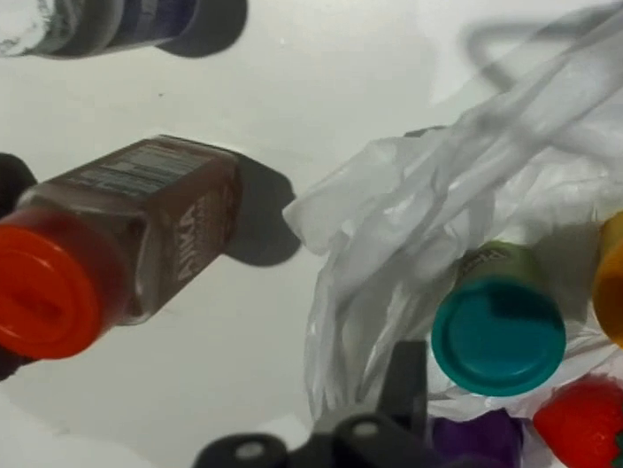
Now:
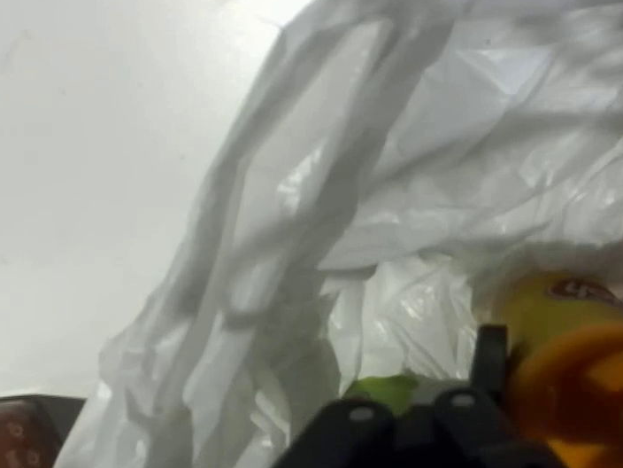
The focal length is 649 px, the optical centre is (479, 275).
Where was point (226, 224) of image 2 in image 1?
[547, 89]
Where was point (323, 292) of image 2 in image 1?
[531, 160]
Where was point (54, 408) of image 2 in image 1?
[249, 169]
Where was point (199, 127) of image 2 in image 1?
[484, 15]
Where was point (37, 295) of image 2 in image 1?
[291, 80]
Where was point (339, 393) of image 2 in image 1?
[485, 237]
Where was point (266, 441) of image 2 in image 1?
[452, 244]
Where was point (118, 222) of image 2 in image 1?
[387, 54]
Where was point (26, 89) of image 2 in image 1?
out of view
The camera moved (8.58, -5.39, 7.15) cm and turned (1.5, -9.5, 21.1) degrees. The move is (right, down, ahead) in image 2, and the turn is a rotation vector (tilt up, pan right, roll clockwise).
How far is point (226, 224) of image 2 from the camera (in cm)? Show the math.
Match in image 1: (547, 89)
Lens distortion: small
Corrected for the turn = (547, 89) rotated by (-1.5, 9.5, -21.1) degrees = (585, 71)
Parallax in x = 585 - 226 = 359 px
Pixels from centre = 585 - 479 = 106 px
Depth = (focal length * move right - pixels from centre * move ahead) / parallax = (649 * 8.58 - 106 * 7.15) / 359 = (5568.42 - 757.9) / 359 = 4810.52 / 359 = 13.4 cm
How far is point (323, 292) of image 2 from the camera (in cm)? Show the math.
Match in image 1: (531, 160)
Lens distortion: small
Corrected for the turn = (531, 160) rotated by (-1.5, 9.5, -21.1) degrees = (596, 144)
Parallax in x = 596 - 323 = 273 px
Pixels from centre = 596 - 479 = 117 px
Depth = (focal length * move right - pixels from centre * move ahead) / parallax = (649 * 8.58 - 117 * 7.15) / 273 = (5568.42 - 836.55) / 273 = 4731.87 / 273 = 17.3 cm
